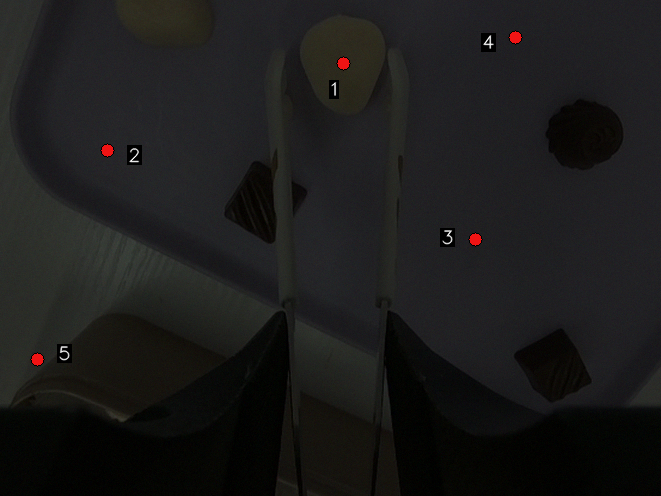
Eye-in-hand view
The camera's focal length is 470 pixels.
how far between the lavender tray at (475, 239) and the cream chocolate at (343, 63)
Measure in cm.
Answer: 9.7 centimeters
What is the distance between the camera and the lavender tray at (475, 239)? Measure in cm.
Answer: 21.4 centimeters
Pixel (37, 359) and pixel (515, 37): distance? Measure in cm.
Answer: 26.3 centimeters
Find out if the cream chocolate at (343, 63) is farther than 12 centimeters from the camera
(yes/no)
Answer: Yes
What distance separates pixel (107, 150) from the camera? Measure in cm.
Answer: 19.9 centimeters
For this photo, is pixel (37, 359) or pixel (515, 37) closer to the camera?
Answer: Pixel (515, 37)
